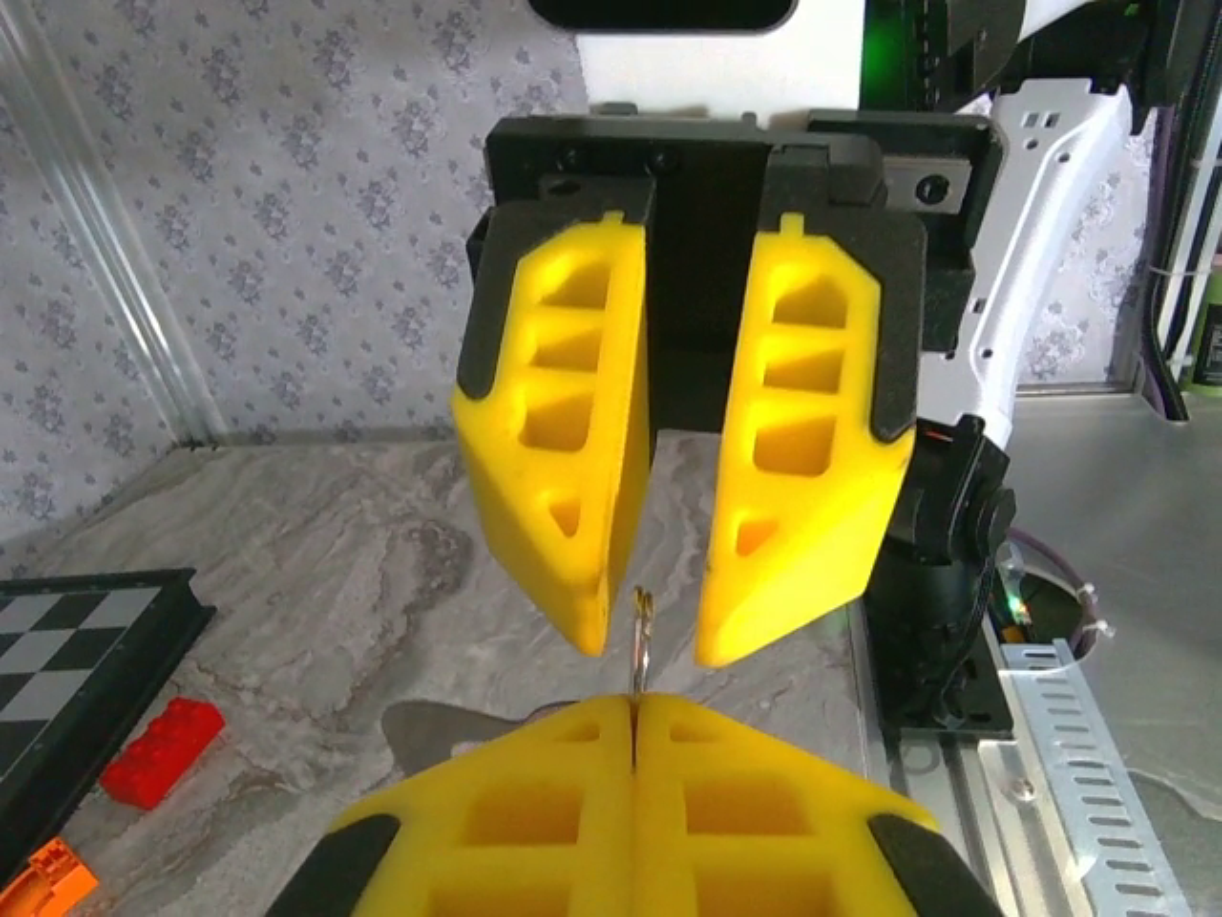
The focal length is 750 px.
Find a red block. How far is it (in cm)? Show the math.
Pixel: (149, 765)
Edges: (146, 734), (184, 772)
Size in the image = √((184 − 146)² + (772 − 734)²) = 54 px
Actual size ≈ 3.3 cm
Distance from the camera = focal length × actual size ÷ size in the image = 750 × 3.3 ÷ 54 = 45.8 cm
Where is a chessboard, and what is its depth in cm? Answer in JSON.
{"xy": [90, 644], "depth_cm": 50.6}
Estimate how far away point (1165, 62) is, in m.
0.364
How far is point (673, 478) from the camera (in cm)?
66.1
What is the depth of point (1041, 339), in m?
0.694
